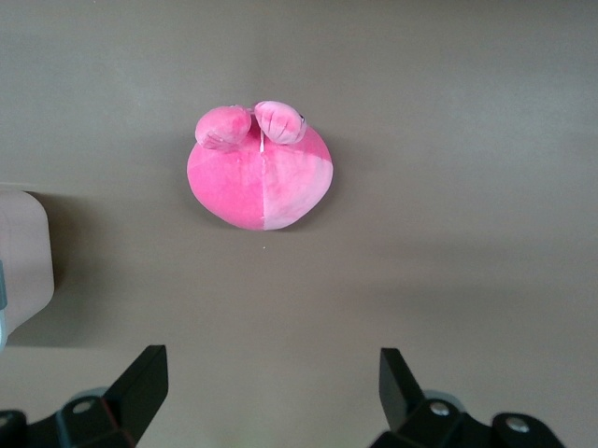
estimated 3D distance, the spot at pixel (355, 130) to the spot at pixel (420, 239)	19.7cm
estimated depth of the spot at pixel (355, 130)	53.3cm
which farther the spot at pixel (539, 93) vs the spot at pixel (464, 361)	the spot at pixel (464, 361)
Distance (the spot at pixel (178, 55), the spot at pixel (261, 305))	39.6cm
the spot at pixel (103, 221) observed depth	55.8cm
